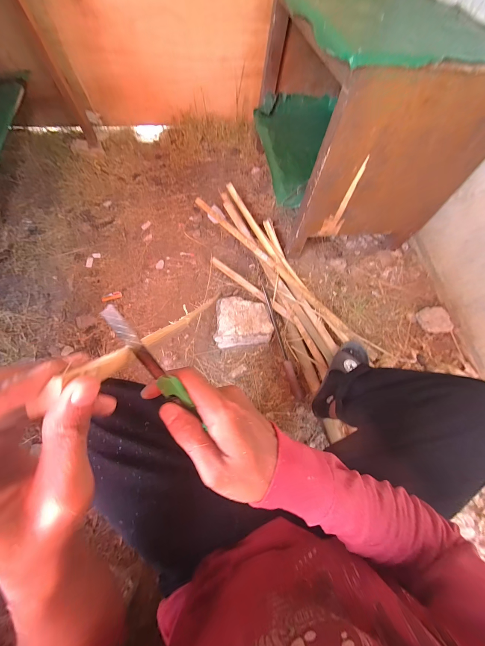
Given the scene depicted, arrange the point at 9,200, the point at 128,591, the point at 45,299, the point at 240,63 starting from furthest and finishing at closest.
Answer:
the point at 240,63 → the point at 9,200 → the point at 45,299 → the point at 128,591

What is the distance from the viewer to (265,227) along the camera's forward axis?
43.27 inches

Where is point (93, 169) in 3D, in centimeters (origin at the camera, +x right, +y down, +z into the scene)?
(-74.9, -77.4, 127.2)

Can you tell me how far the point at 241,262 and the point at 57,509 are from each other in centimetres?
102.2

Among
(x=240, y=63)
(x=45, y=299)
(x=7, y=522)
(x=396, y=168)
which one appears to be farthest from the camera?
(x=240, y=63)

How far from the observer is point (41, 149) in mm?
1285

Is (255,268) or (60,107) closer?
(255,268)

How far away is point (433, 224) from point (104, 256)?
1.374 metres

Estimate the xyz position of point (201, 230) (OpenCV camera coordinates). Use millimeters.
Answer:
(-190, -425, 1160)

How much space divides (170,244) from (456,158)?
1.064 meters

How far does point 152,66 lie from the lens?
4.368ft

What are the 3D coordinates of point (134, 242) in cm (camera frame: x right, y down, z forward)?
(-48.3, -35.9, 112.4)

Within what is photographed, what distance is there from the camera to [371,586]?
226 mm

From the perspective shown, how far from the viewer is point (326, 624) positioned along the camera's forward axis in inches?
8.04

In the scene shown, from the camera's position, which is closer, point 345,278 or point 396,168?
point 396,168

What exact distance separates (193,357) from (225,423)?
2.425 ft

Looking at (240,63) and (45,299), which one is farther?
(240,63)

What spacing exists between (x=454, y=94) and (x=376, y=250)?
0.586 metres

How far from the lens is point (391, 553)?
23.7 cm

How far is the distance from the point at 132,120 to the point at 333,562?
2.087m

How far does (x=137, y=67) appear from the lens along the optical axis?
4.373ft

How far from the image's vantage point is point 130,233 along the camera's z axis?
114.7 cm

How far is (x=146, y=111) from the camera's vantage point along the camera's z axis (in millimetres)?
1504
